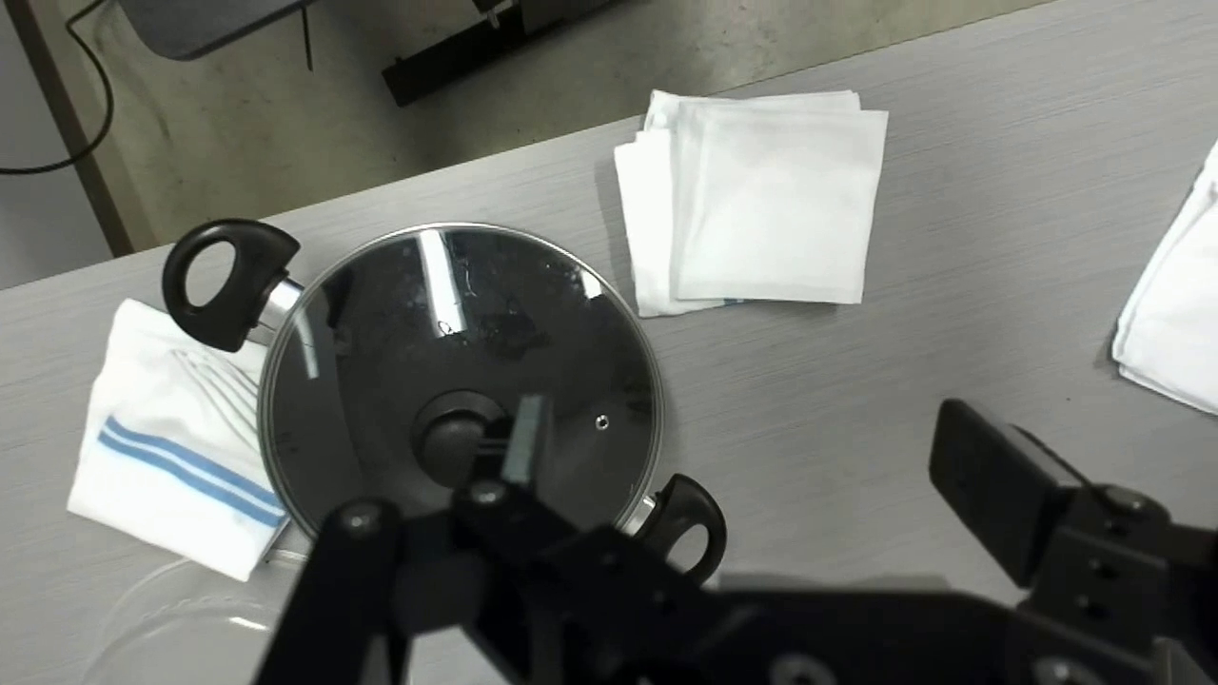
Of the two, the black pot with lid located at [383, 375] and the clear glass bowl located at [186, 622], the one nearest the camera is the black pot with lid.
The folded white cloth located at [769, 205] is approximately 14.7cm in width.
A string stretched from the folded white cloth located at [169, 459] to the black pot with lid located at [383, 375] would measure 21.1cm.
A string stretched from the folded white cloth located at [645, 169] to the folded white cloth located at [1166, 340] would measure 44.5cm.
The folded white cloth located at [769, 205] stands 1.9cm high.
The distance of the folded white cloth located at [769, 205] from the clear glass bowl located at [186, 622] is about 51.1cm.
